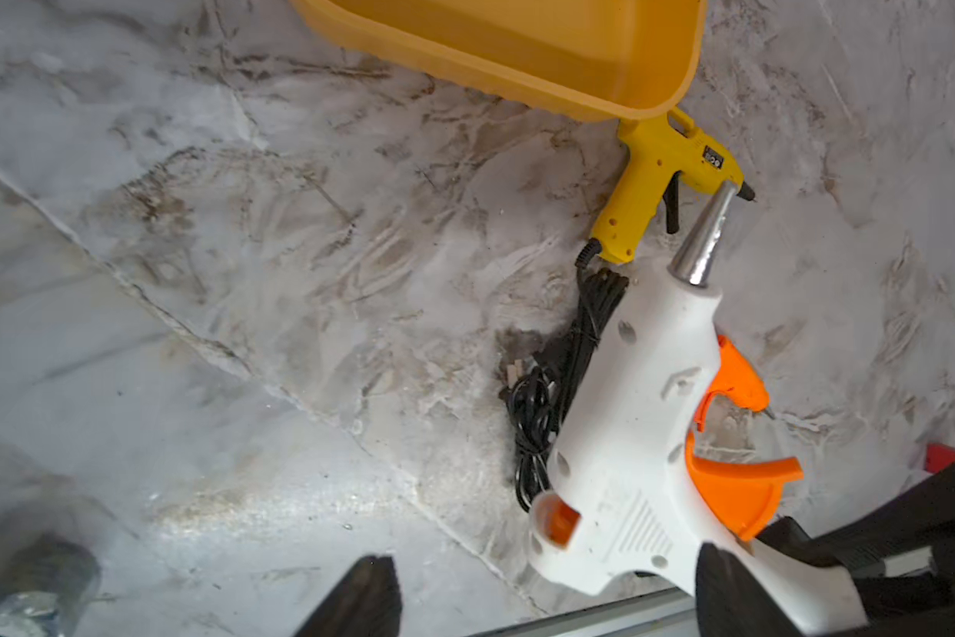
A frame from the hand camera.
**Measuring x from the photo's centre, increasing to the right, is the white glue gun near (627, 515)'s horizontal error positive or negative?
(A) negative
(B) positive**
(B)

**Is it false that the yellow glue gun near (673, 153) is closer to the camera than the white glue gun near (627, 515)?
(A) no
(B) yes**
(B)

